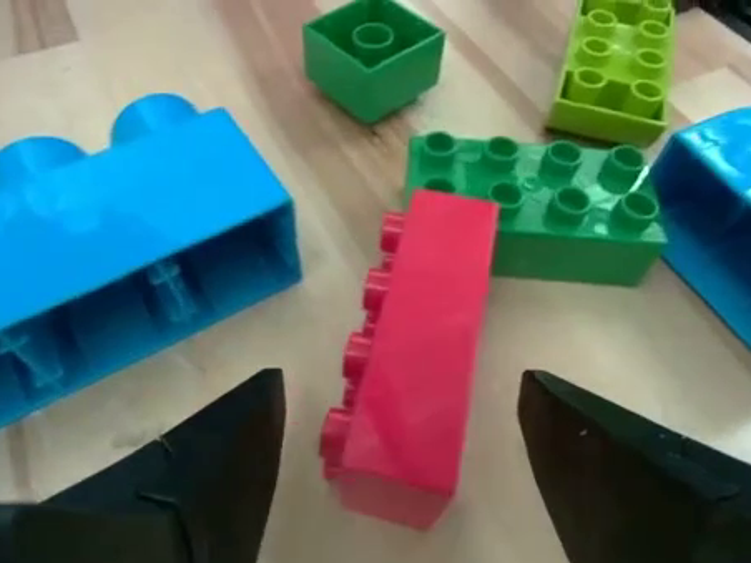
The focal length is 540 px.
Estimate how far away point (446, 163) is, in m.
0.138
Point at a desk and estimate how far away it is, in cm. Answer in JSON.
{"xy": [73, 48], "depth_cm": 19.6}
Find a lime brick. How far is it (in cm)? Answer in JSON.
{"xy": [613, 67], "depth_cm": 16.5}
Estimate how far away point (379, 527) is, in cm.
11.2
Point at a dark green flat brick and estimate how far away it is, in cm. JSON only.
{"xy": [539, 210], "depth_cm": 13.2}
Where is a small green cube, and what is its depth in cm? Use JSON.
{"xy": [373, 60], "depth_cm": 16.7}
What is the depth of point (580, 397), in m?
0.090
